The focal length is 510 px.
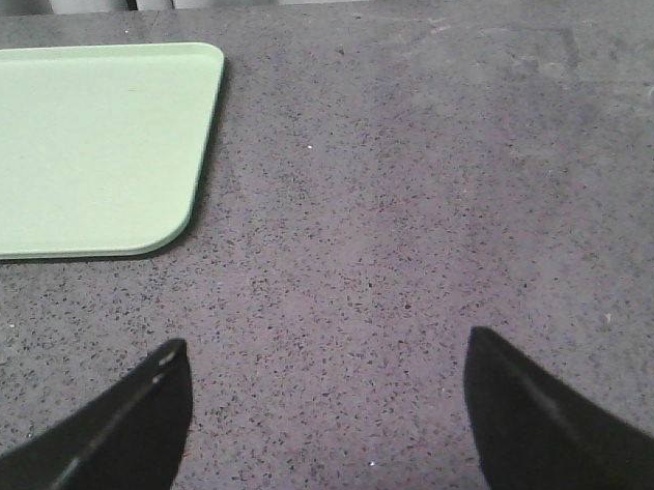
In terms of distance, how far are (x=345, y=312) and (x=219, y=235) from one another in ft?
0.347

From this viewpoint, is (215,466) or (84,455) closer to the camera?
(84,455)

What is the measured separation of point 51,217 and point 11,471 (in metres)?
0.334

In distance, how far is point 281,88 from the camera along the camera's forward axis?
46.5 centimetres

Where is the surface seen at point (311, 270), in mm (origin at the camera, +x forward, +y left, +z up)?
(325, 10, -16)

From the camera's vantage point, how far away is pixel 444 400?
268mm

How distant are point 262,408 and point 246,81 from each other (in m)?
0.318

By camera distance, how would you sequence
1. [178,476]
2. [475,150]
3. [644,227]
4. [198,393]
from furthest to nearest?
[475,150] > [644,227] > [198,393] > [178,476]

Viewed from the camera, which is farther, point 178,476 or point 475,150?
point 475,150

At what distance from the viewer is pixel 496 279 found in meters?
0.316

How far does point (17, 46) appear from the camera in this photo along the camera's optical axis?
53.3 cm

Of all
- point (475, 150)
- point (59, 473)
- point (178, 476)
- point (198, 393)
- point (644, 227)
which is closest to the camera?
point (59, 473)

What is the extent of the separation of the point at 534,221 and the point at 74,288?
30.3 cm

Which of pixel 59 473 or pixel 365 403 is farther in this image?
pixel 365 403

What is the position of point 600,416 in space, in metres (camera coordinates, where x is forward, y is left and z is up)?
(0.079, -0.041, -0.026)

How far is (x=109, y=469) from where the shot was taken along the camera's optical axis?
0.244 ft

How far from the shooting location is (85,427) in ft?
0.257

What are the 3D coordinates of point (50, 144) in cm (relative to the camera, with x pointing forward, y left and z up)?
(41.2, 22.3, 8.1)

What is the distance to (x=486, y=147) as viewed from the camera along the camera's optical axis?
399 millimetres

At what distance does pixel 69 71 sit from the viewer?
0.486 meters

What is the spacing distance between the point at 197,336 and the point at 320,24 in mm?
388

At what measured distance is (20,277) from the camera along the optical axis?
0.329 metres

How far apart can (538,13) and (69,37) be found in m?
0.500
